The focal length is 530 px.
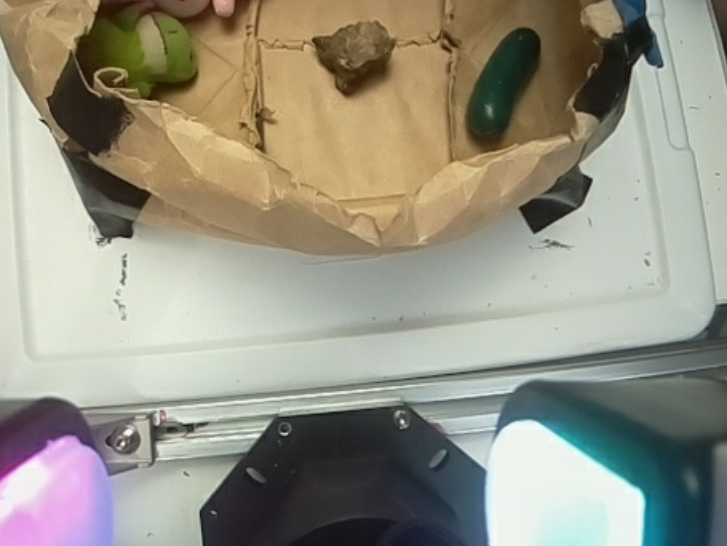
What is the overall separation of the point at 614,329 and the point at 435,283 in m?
0.103

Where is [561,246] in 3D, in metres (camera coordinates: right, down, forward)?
(0.111, -0.015, 0.310)

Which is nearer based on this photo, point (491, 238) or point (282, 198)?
point (282, 198)

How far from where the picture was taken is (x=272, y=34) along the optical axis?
295 millimetres

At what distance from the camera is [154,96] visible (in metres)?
0.285

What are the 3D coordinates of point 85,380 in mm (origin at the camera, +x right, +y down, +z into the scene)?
(-152, 61, 273)

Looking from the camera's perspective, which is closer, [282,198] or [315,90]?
[282,198]

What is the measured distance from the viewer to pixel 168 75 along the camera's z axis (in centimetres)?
27.1

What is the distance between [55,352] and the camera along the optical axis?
10.70 inches

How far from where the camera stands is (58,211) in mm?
275

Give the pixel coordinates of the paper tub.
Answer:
[274, 200]

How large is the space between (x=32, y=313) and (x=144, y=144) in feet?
0.516

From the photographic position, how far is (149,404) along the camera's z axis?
27.8cm

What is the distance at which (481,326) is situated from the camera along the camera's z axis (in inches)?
11.84

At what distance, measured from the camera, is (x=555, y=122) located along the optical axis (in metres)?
0.311

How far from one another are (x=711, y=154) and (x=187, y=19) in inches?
12.60

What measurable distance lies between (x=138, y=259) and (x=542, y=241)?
22.6cm

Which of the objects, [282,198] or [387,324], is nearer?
[282,198]
